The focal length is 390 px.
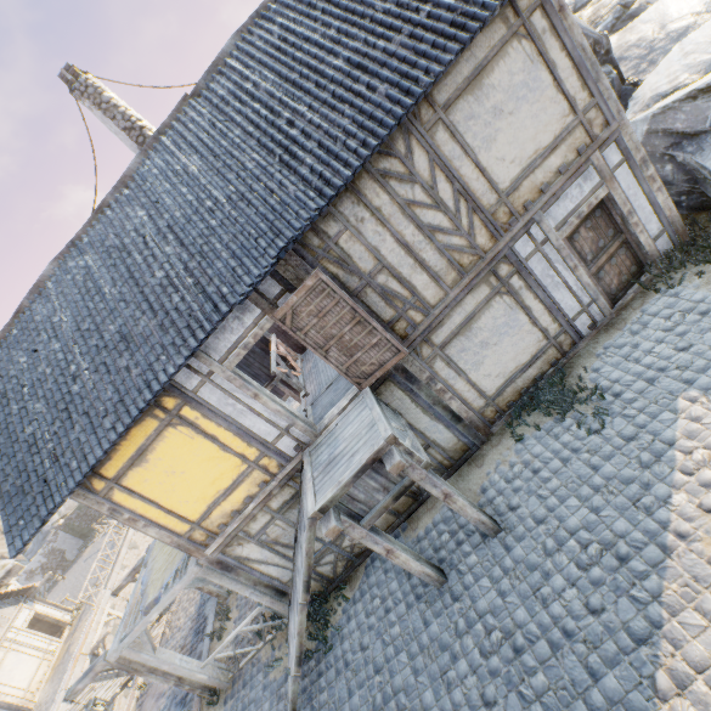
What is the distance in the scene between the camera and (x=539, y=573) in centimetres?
595

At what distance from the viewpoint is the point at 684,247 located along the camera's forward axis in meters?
7.53

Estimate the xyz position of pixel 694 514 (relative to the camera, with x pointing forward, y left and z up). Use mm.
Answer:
(4960, -4462, -2095)

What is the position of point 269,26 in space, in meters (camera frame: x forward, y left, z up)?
(7.45, 1.62, 6.21)

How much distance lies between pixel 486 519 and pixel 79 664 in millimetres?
23430

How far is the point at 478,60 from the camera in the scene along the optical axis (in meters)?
6.03

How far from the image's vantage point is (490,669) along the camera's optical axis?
5629mm

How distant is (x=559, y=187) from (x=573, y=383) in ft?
12.3

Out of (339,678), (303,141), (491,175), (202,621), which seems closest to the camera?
(303,141)

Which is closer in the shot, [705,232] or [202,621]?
[705,232]

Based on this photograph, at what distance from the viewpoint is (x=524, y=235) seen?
280 inches

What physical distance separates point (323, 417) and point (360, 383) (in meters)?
1.18

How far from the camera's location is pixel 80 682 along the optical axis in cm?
892

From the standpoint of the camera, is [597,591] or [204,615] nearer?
[597,591]

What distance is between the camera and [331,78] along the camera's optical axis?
633 centimetres

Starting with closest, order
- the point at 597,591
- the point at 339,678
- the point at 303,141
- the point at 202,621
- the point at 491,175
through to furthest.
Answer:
the point at 597,591 < the point at 303,141 < the point at 491,175 < the point at 339,678 < the point at 202,621

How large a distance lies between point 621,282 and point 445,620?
7.36 metres

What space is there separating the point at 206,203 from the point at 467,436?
6.82m

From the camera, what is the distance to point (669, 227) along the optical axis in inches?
297

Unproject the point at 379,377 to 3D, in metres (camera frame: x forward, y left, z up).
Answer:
(7.46, -0.48, -0.42)

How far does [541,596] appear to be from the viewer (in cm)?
573

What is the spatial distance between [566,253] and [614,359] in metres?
2.23
